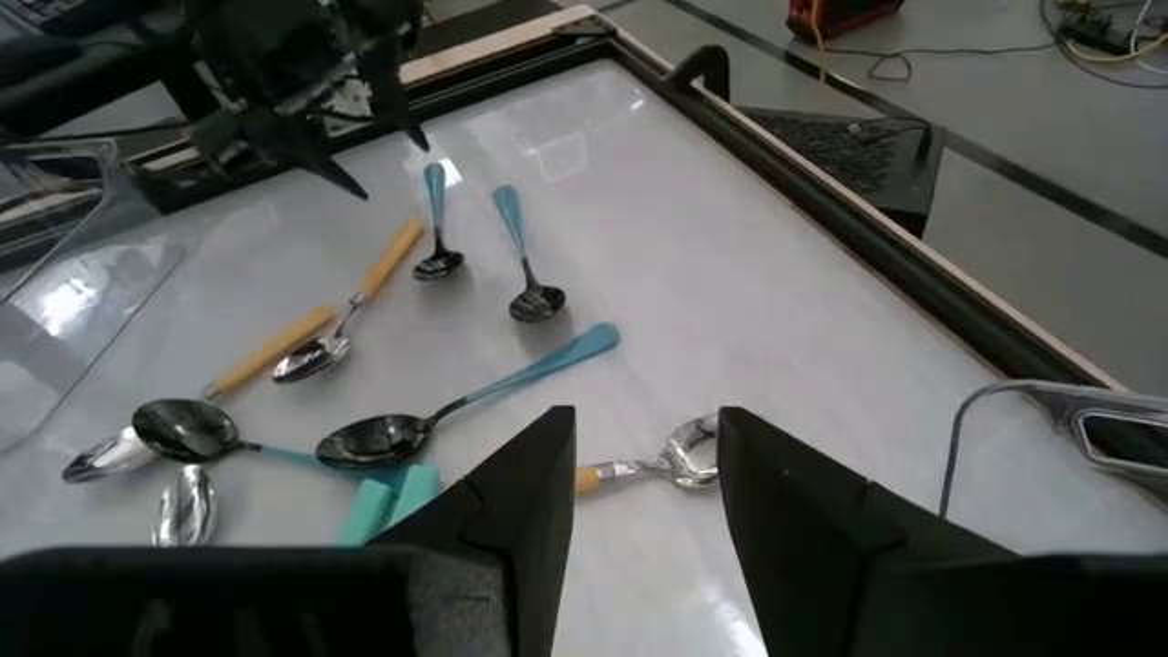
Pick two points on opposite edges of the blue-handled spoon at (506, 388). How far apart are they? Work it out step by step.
Physical size ≈ 19.6 cm
Edges: (325, 462), (618, 344)
Size in pixels = √((618 − 325)² + (462 − 344)²) = 316 px
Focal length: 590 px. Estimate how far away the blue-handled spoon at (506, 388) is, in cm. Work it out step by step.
Distance from the camera = focal length × physical size / size in pixels = 590 × 19.6 / 316 = 36.6 cm
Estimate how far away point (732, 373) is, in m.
0.374
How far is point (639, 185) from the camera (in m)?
0.517
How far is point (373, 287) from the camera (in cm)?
47.4
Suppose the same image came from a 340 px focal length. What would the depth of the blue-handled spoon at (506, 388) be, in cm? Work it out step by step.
Distance from the camera = focal length × physical size / size in pixels = 340 × 19.6 / 316 = 21.1 cm
